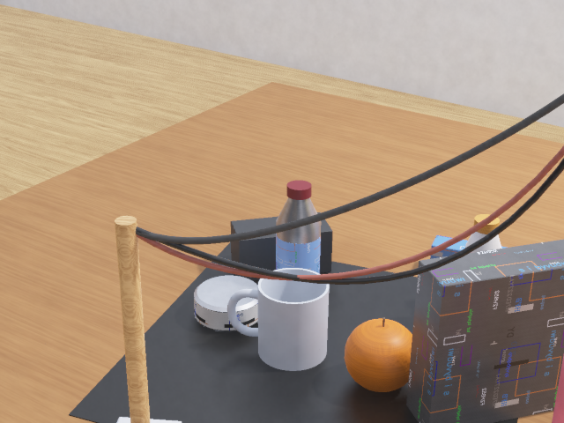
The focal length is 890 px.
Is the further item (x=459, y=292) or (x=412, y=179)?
(x=459, y=292)

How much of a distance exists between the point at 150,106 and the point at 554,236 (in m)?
2.66

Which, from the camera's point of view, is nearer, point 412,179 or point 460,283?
point 412,179

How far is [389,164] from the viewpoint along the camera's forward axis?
61.76 inches

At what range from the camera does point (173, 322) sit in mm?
1102

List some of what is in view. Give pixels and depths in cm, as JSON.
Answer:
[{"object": "can", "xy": [218, 302], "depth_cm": 107.7}]

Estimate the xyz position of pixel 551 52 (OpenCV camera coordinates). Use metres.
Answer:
(1.054, -0.623, 3.502)

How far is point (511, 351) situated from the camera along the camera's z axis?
897 millimetres

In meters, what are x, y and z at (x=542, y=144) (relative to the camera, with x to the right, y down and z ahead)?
(0.484, -0.124, 1.660)

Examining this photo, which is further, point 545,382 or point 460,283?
point 545,382

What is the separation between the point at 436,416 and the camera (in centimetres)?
90.4

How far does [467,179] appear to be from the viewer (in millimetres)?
1512

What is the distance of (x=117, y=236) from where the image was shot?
0.78 metres

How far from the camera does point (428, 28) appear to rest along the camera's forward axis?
378.1 cm

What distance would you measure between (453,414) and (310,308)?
0.619ft

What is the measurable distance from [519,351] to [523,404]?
0.07 metres

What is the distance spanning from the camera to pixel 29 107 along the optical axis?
12.227ft

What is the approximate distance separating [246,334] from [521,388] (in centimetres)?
31.5
